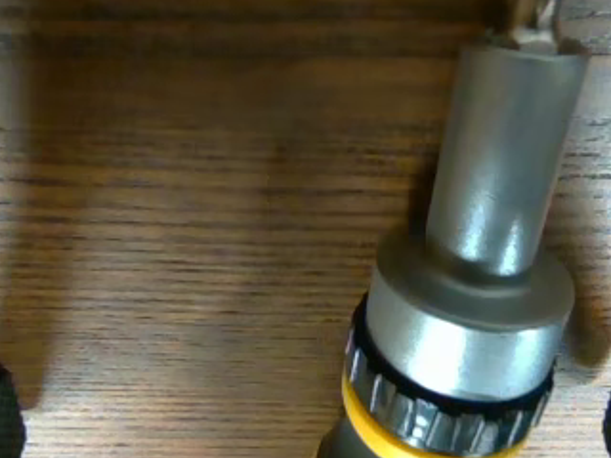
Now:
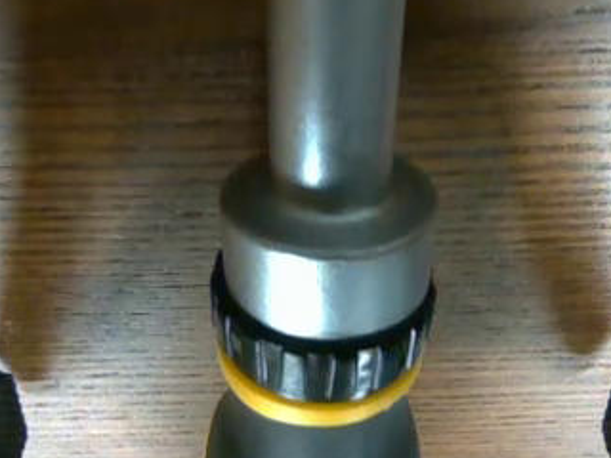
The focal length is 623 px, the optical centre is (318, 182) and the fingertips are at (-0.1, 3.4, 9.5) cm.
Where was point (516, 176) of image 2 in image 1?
[607, 252]
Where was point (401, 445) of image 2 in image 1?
out of view
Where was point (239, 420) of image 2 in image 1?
out of view
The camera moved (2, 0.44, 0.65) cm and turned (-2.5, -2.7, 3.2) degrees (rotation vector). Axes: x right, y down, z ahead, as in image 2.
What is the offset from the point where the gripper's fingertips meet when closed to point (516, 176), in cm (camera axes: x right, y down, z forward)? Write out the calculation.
Match in image 1: (607, 252)
Lens distortion: small
Without the rotation = (607, 252) rotated by (2.5, 2.7, -3.2) degrees = (645, 209)
Parallax in x = 645 - 516 = 129 px
Pixels from centre = 645 - 318 = 327 px
Depth = (focal length * move right - pixels from centre * move ahead) / parallax = (623 * 2 - 327 * 0.65) / 129 = (1246 - 212.55) / 129 = 1033.45 / 129 = 8.0 cm
Right of the camera = (x - centre x) * depth / focal length = (516 - 318) * 8.0 / 623 = 2.5 cm
Down from the camera = (y - centre y) * depth / focal length = (176 - 182) * 8.0 / 623 = -0.1 cm
From the fingertips = (right, down, depth) - fingertips = (2.5, -0.1, 8.0) - (-0.1, 3.4, 9.5) = (2.6, -3.5, -1.5) cm
Between the fingers? no
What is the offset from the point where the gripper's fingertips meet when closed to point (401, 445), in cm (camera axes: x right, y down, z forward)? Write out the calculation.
Match in image 1: out of view, so can't triangulate
Depth by eye ≈ 7.7 cm
Right of the camera = (x - centre x) * depth / focal length = (401 - 318) * 7.7 / 623 = 1.0 cm
Down from the camera = (y - centre y) * depth / focal length = (445 - 182) * 7.7 / 623 = 3.3 cm
From the fingertips = (right, down, depth) - fingertips = (1.0, 3.3, 7.7) - (-0.1, 3.4, 9.5) = (1.1, -0.1, -1.8) cm
Between the fingers? yes
